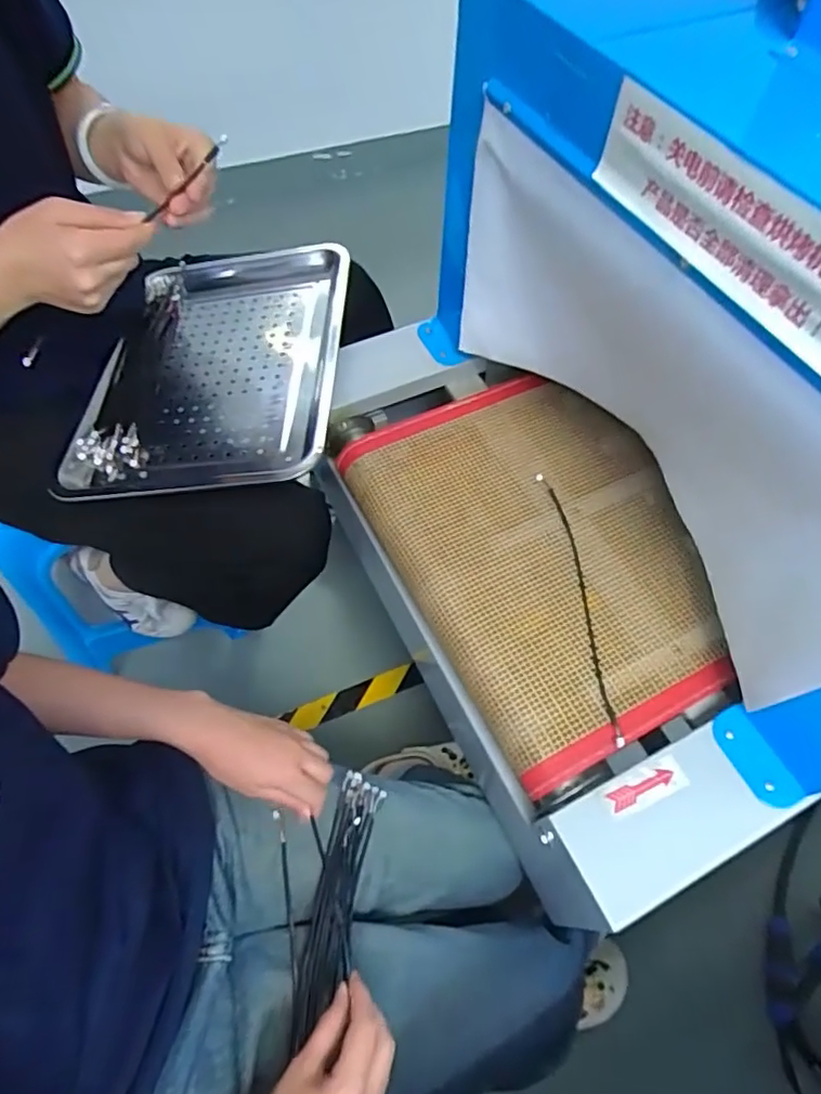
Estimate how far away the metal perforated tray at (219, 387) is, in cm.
71.3
